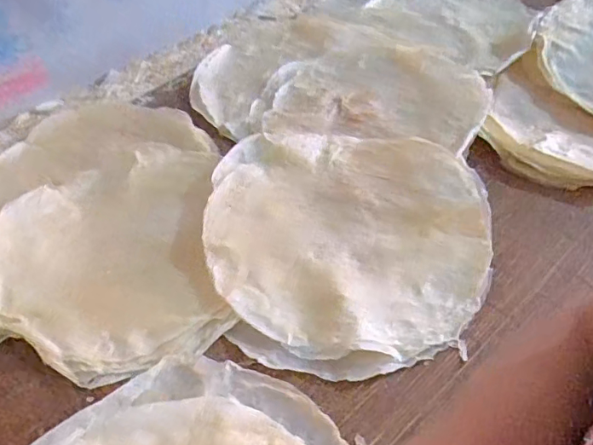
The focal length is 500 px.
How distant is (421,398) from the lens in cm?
49.0

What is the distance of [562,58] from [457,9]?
0.28 meters

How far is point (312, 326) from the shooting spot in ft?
1.78

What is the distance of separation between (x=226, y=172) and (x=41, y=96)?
0.41m

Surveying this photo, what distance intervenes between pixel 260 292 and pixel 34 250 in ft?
0.96

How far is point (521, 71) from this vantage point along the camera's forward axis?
2.648 ft

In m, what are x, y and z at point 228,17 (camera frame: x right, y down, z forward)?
(-0.147, -0.444, 1.087)

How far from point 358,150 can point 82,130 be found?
0.46 metres

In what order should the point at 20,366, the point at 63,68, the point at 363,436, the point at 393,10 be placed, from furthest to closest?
the point at 393,10 → the point at 63,68 → the point at 20,366 → the point at 363,436

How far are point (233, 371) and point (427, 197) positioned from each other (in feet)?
1.07

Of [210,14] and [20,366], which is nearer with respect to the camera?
[20,366]

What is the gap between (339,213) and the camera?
66.4cm

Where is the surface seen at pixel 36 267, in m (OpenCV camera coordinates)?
(-0.316, 0.054, 0.610)

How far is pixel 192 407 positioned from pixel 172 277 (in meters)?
0.18

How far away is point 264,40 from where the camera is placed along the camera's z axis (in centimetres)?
99.0

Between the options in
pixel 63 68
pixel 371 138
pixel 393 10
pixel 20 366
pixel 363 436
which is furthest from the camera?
pixel 393 10

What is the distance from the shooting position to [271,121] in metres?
0.81

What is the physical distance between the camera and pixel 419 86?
81.4cm

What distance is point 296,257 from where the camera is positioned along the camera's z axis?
616mm

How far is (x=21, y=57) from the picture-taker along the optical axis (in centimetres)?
83.2

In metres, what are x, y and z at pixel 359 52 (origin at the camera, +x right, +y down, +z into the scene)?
(0.115, -0.309, 0.910)

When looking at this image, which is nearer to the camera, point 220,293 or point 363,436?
point 363,436

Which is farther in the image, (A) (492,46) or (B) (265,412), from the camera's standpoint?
(A) (492,46)
